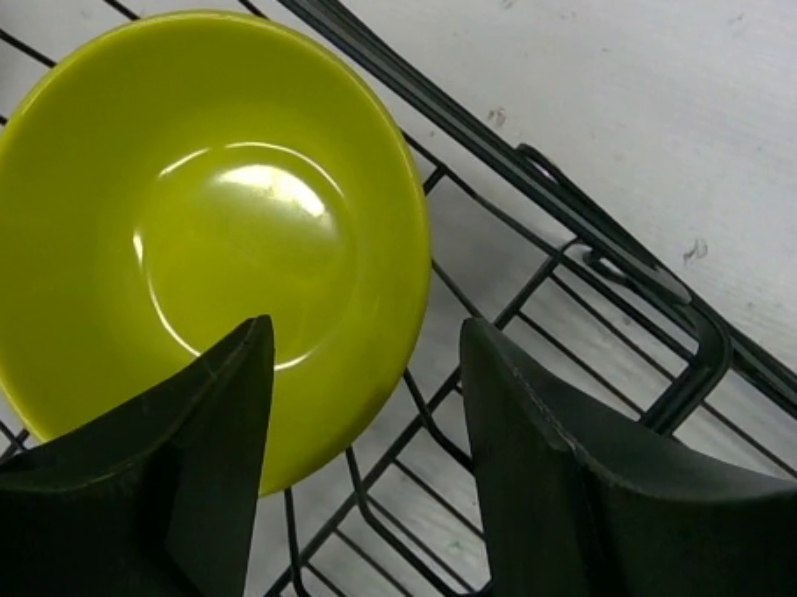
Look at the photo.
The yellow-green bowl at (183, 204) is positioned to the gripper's left.
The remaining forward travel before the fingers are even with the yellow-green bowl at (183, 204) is 2.0 inches.
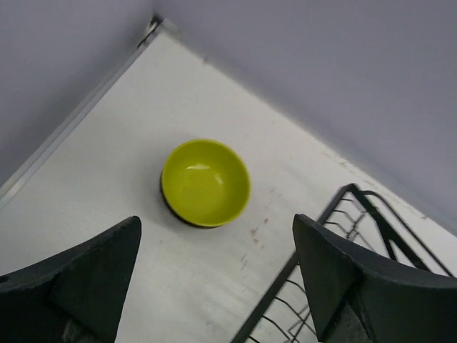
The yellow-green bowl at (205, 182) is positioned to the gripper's left.
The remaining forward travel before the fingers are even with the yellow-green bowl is 6.8 inches.
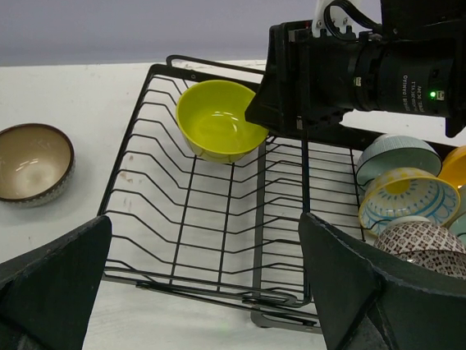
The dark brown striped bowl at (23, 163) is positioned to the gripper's left.
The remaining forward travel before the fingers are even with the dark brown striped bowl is 8.1 inches.
